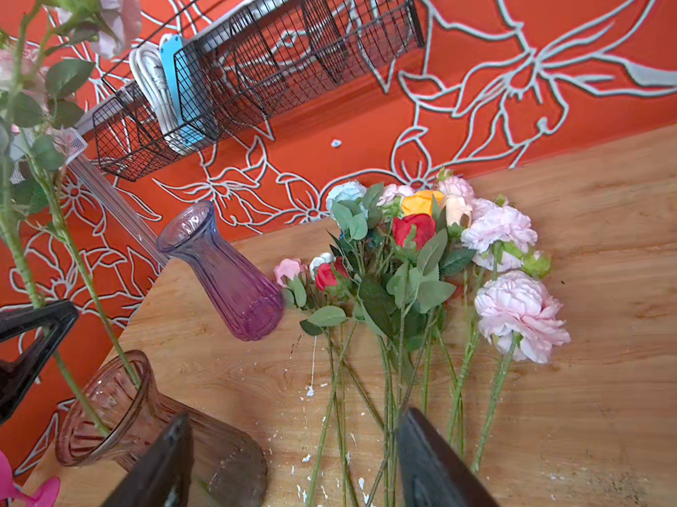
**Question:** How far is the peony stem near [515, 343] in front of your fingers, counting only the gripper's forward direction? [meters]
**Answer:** The peony stem near [515, 343]: 0.17 m.

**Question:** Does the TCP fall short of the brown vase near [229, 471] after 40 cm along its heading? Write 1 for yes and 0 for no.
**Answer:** 0

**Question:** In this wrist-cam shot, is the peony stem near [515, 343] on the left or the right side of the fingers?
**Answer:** Right, no doubt.

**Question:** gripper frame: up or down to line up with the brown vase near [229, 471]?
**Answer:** Go down.

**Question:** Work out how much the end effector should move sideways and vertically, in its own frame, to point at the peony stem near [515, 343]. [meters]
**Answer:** Move the gripper 0.20 m right and 0.14 m down.

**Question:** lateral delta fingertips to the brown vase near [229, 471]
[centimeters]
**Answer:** Around 7 cm left.

